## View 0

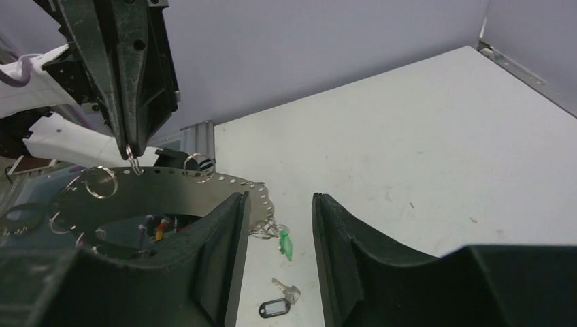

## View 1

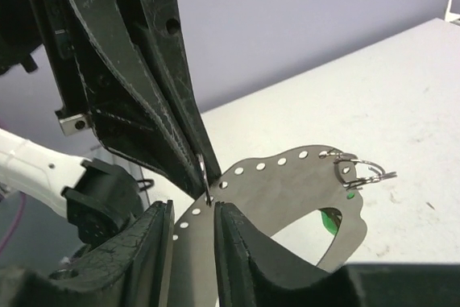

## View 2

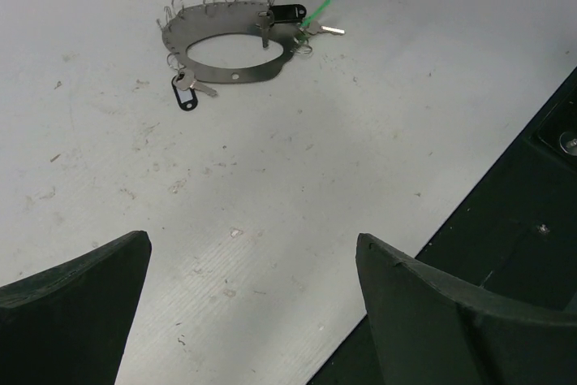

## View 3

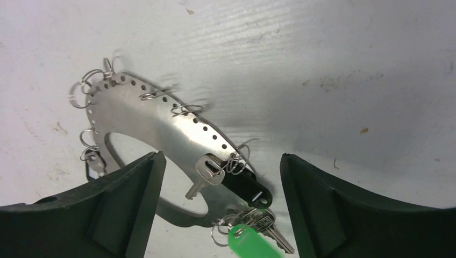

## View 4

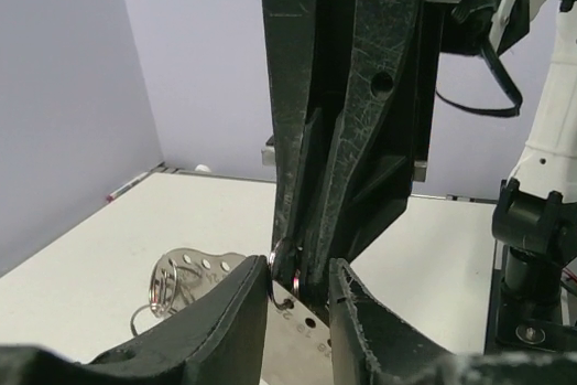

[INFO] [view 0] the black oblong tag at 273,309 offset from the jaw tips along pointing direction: 3.2 cm
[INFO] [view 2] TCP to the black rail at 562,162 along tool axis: 19.1 cm
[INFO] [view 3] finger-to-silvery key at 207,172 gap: 4.7 cm
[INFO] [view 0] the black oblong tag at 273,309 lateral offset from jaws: left by 1.6 cm
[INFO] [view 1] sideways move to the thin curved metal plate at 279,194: right by 4.0 cm
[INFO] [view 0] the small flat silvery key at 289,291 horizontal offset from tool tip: right by 0.8 cm
